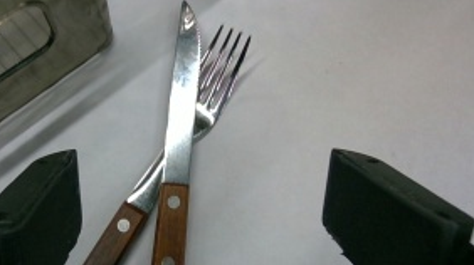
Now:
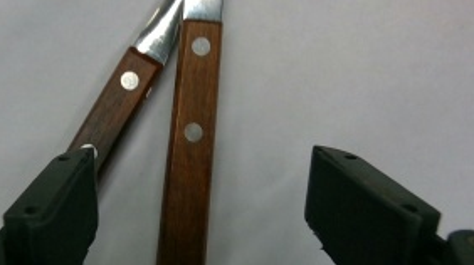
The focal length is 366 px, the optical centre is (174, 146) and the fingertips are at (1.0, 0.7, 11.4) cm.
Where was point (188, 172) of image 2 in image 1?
out of view
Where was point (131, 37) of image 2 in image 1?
[126, 194]
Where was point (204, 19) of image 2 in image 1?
[176, 182]
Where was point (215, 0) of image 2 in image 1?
[184, 169]
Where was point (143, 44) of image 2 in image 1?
[134, 199]
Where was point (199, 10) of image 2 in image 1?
[173, 176]
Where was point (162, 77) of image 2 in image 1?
[147, 223]
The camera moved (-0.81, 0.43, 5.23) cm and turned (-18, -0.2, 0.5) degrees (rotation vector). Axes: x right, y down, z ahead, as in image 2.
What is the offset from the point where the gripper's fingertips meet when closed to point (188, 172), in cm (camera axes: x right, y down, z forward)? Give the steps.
Match in image 1: out of view, so can't triangulate
Depth ≈ 11.5 cm
Right of the camera = (x - centre x) × depth / focal length = (188 - 174) × 11.5 / 366 = 0.4 cm
Down from the camera = (y - centre y) × depth / focal length = (172 - 146) × 11.5 / 366 = 0.8 cm
From the fingertips = (right, down, depth) - fingertips = (0.4, 0.8, 11.5) - (1.0, 0.7, 11.4) = (-0.6, 0.1, 0.1) cm
If I closed now, would that point be between the fingertips? yes
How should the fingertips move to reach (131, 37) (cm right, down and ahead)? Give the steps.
Match in image 1: (126, 194)
Lens distortion: small
With the camera's turn undone = (126, 194) rotated by (18, 0.2, -0.5) degrees = (127, 78)
Shift in y = 78 - 37 = 41 px
Pixels from centre = 78 - 146 = -68 px
Depth = (focal length × move down - pixels from centre × move ahead) / shift = (366 × 0.43 - (-68) × 5.23) / 41 = (157.38 - (-355.64)) / 41 = 513.02 / 41 = 12.5 cm
Right of the camera = (x - centre x) × depth / focal length = (131 - 174) × 12.5 / 366 = -1.5 cm
Down from the camera = (y - centre y) × depth / focal length = (37 - 146) × 12.5 / 366 = -3.7 cm
From the fingertips = (right, down, depth) - fingertips = (-1.5, -3.7, 12.5) - (1.0, 0.7, 11.4) = (-2.5, -4.4, 1.1) cm
If I closed now, would that point be between the fingertips? no
